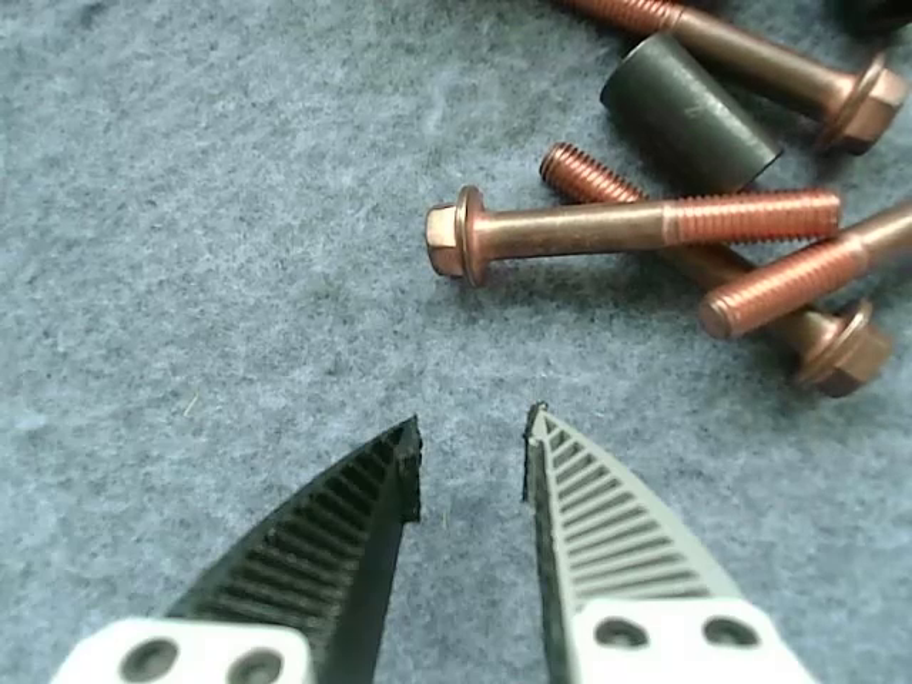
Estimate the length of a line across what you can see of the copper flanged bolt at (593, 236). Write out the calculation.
True size ≈ 6.8 cm
Edge pixels: (426, 235), (794, 238)
Size in pixels = √((794 - 426)² + (238 - 235)²) = 368 px
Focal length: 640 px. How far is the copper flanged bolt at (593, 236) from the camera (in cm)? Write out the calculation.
Distance = focal length · true size / size in pixels = 640 · 6.8 / 368 = 11.8 cm
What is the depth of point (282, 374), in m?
0.145
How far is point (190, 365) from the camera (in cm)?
14.8
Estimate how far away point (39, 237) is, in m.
0.156
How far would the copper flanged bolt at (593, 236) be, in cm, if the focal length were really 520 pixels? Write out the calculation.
Distance = focal length · true size / size in pixels = 520 · 6.8 / 368 = 9.6 cm
